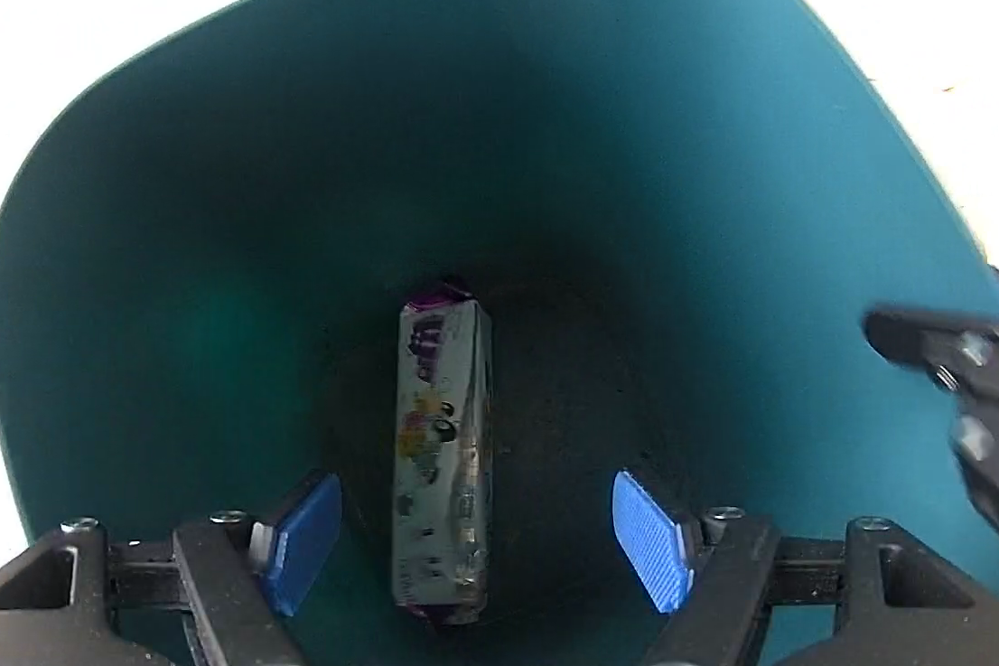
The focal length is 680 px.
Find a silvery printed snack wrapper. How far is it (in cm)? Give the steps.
Position in the image: (441, 458)
Endpoints: (438, 621), (447, 288)
Span in the image = √((447 - 438)² + (621 - 288)²) = 333 px
Real span ≈ 16.7 cm
Depth = focal length · real span / span in the image = 680 · 16.7 / 333 = 34.1 cm
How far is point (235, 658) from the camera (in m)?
0.06
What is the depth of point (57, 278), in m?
0.14
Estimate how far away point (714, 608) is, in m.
0.07
